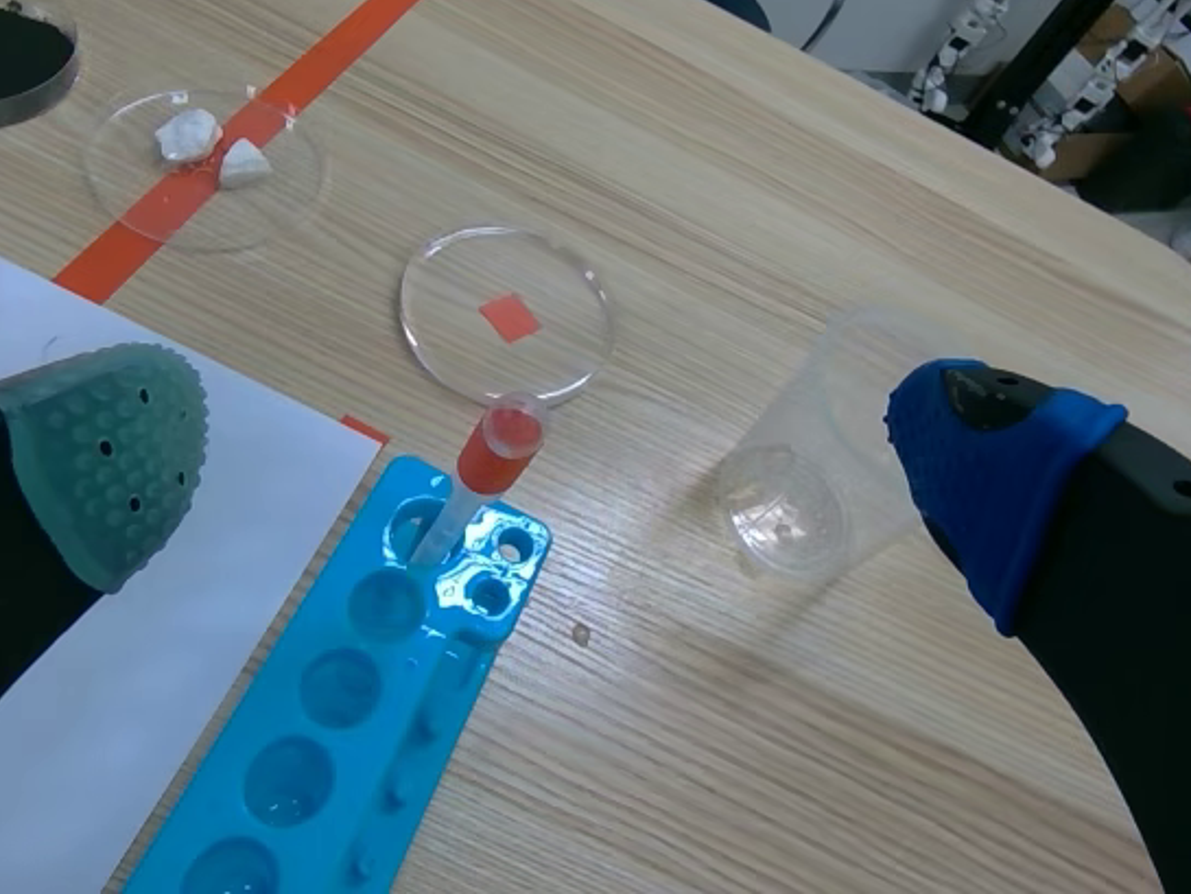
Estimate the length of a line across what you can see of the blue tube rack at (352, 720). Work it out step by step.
True size ~ 5.2 cm
Edges: (262, 664), (440, 774)
Size in pixels = sqrt((440 - 262)**2 + (774 - 664)**2) = 209 px
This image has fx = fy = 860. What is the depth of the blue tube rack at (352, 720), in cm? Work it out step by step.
Depth = focal length * true size / size in pixels = 860 * 5.2 / 209 = 21.4 cm
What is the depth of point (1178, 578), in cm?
7.2
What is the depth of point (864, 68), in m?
1.734
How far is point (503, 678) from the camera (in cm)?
28.5
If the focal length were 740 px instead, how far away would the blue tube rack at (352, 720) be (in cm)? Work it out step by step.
Depth = focal length * true size / size in pixels = 740 * 5.2 / 209 = 18.4 cm
